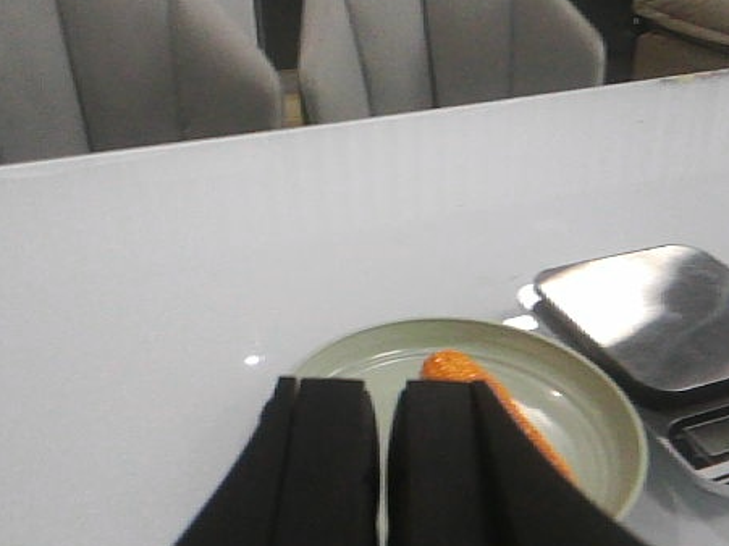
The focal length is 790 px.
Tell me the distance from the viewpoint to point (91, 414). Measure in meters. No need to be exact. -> 0.48 m
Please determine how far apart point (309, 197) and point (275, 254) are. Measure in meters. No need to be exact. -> 0.11 m
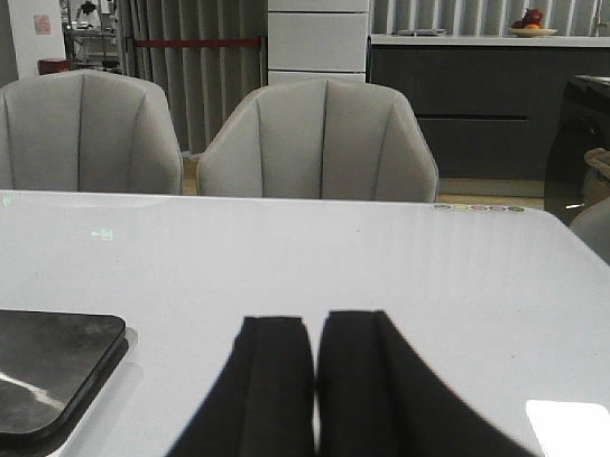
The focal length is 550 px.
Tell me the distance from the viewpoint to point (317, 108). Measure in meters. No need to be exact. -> 1.17 m
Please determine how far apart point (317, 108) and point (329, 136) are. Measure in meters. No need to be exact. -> 0.07 m
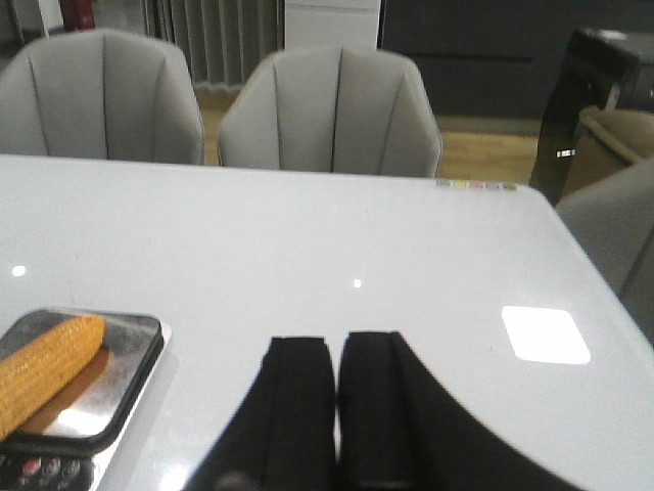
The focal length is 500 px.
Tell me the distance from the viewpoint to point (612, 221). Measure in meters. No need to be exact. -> 0.74 m
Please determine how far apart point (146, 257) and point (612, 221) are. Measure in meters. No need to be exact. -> 0.66 m
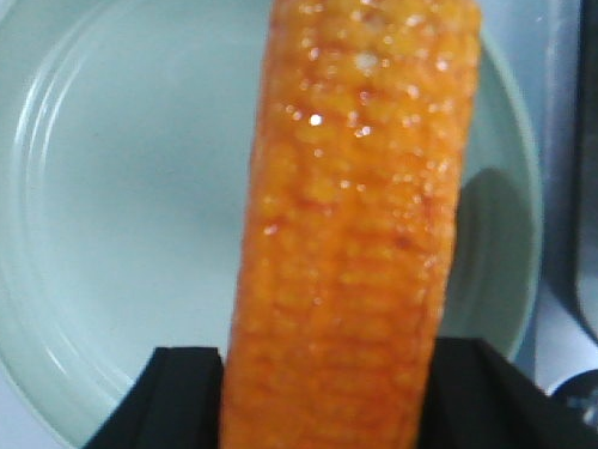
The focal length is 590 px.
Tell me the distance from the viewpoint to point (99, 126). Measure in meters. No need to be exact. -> 0.21 m
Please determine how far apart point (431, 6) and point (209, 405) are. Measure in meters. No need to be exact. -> 0.07 m
